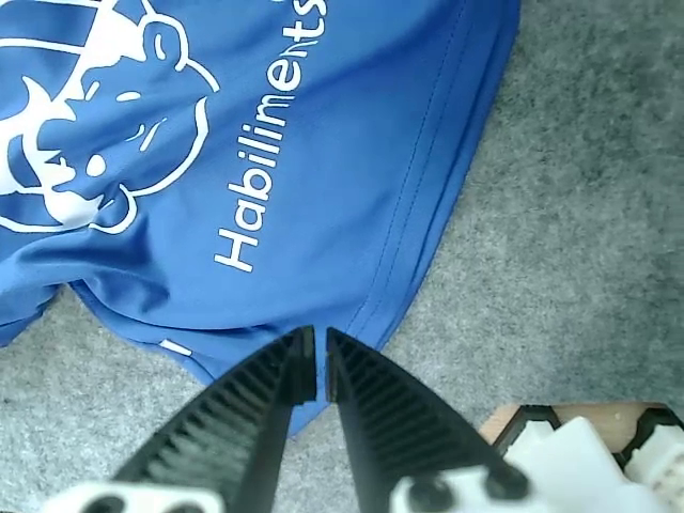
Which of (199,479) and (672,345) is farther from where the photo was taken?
(672,345)

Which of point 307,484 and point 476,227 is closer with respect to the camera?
point 476,227

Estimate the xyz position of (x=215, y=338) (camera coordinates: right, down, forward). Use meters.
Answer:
(-0.062, 0.040, 0.240)

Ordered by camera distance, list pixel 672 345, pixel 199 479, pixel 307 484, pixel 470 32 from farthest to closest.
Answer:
pixel 307 484
pixel 672 345
pixel 470 32
pixel 199 479

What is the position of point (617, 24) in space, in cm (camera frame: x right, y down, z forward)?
(10.6, -9.0, 18.5)

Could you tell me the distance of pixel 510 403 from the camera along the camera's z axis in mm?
226

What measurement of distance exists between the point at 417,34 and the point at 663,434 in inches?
8.04

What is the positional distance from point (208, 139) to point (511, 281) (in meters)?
0.15

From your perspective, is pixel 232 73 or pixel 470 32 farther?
pixel 232 73

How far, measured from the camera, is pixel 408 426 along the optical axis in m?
0.09

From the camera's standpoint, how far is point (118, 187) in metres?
0.23

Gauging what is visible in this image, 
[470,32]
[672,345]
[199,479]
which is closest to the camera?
[199,479]

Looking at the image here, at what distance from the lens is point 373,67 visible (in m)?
0.20

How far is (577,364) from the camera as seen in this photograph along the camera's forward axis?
8.57 inches

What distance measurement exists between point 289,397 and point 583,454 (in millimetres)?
148

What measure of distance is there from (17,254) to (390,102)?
0.576 feet

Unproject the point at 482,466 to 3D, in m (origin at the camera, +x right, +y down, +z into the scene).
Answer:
(0.024, 0.035, 0.081)

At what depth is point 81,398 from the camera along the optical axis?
0.27 metres

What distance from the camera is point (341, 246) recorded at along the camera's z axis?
0.733 feet

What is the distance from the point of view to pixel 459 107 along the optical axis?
198 millimetres

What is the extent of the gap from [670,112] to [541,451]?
14.8cm

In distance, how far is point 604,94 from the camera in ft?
0.63

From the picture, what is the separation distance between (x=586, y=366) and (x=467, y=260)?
71 mm
